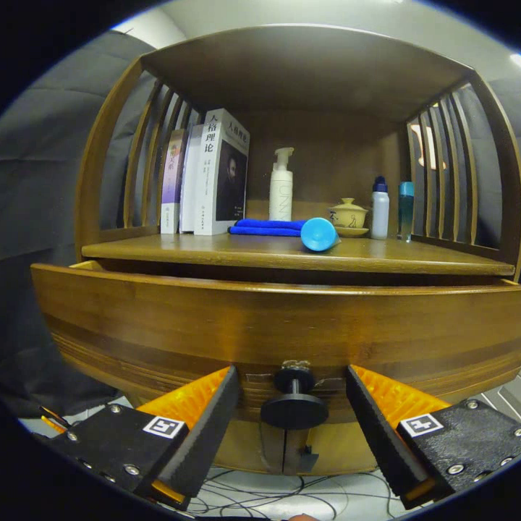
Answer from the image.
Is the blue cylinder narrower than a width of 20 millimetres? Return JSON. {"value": false}
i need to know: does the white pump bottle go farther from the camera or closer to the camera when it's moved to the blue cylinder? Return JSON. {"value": "closer"}
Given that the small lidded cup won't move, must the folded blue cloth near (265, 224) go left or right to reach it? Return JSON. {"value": "right"}
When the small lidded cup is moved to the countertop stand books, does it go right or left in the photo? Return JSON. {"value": "left"}
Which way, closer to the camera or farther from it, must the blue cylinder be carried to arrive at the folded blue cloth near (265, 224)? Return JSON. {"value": "farther"}
